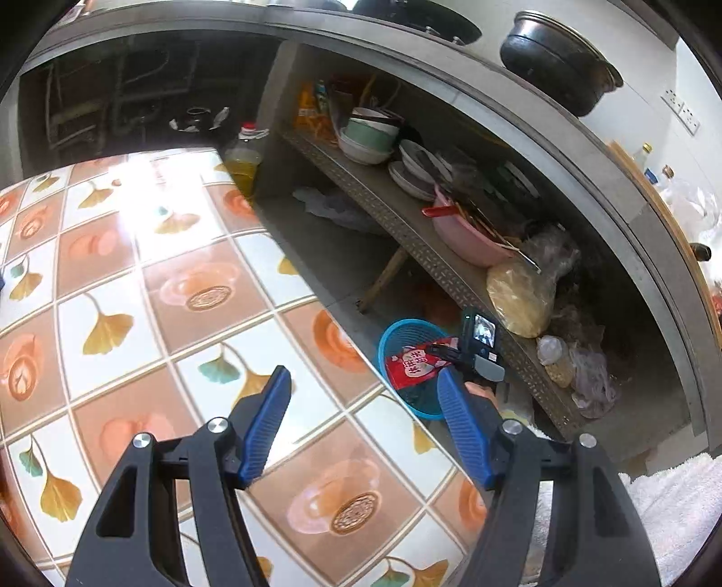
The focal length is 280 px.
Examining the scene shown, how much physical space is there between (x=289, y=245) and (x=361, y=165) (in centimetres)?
39.3

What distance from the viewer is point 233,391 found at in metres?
0.179

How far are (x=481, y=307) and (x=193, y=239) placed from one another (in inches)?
22.58

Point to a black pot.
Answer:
[559,58]

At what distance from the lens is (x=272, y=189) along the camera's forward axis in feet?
3.438

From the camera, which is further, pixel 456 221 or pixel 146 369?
pixel 456 221

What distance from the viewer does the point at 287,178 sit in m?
1.056

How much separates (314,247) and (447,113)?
2.459 ft

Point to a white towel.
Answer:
(668, 496)

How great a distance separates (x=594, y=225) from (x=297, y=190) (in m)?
1.126

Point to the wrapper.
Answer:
(415, 366)

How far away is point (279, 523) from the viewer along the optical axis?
0.441ft

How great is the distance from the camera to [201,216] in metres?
0.260

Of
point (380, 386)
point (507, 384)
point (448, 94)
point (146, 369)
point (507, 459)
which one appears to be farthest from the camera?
point (507, 384)

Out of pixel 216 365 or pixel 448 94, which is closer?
pixel 216 365

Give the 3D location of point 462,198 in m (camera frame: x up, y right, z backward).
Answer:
(0.260, 0.250, -0.613)

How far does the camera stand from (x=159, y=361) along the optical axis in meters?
0.165

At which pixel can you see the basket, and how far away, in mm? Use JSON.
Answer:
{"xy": [396, 329], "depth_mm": 656}

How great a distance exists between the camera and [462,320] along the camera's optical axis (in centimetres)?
41.3

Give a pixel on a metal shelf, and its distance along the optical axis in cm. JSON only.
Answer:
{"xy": [405, 226], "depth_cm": 65.4}

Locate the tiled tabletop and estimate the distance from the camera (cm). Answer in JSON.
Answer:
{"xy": [158, 293], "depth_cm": 19.4}

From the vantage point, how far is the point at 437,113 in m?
0.886

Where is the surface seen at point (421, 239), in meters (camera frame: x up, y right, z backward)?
(0.156, 0.145, -0.637)
